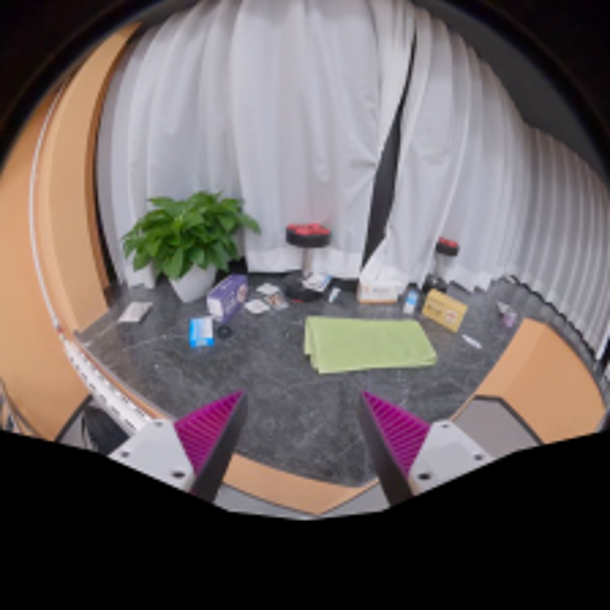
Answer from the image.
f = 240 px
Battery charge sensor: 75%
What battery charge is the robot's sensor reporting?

The battery charge is reported as 75%.

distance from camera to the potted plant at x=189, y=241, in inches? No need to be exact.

25

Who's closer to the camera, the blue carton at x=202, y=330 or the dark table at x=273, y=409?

dark table

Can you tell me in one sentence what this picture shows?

A gripper with two magenta-lined fingers faces a dark, marbled surface holding a leafy plant, a folded green cloth and several small boxes, with white curtains behind.

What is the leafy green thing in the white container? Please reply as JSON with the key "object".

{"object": "potted plant"}

